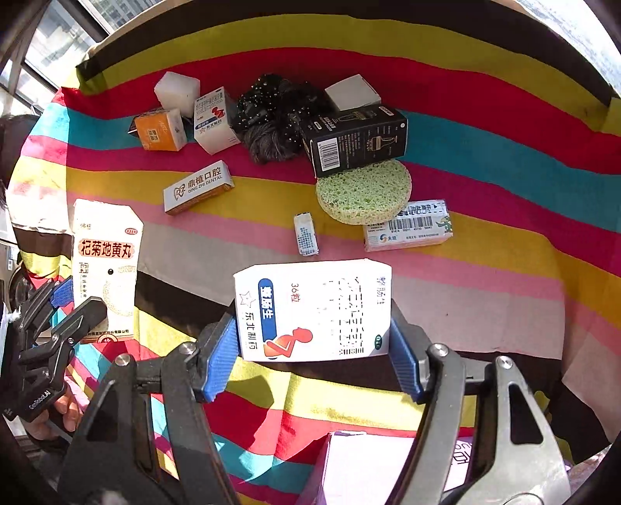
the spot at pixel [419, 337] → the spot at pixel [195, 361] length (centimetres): 8.2
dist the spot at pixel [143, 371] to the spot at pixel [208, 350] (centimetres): 2.8
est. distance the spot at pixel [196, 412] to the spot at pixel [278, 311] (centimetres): 5.2
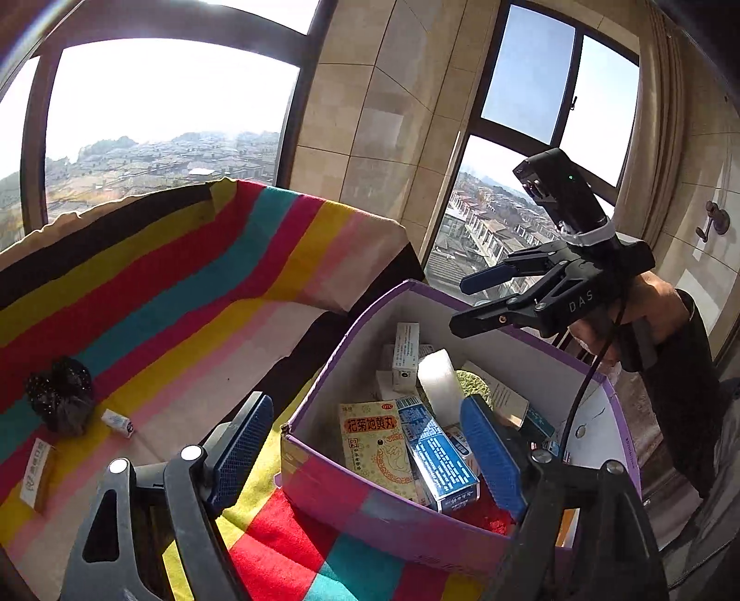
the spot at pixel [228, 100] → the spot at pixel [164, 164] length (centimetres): 23.0
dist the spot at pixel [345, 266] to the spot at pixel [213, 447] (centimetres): 35.0
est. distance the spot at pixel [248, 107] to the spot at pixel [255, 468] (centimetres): 81.1
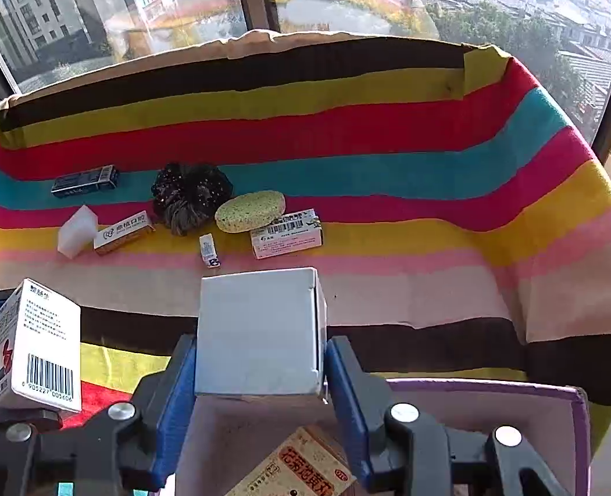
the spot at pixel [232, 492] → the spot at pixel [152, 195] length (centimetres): 36.6
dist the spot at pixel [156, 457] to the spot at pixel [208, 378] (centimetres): 3.9
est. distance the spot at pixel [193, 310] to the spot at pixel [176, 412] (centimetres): 27.8
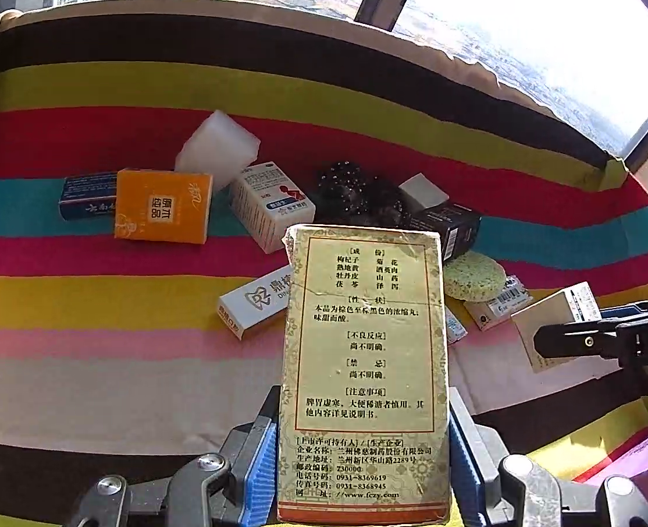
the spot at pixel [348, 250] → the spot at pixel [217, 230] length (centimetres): 19.4
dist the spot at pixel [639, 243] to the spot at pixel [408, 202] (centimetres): 34.3
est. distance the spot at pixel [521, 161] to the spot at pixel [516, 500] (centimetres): 41.1
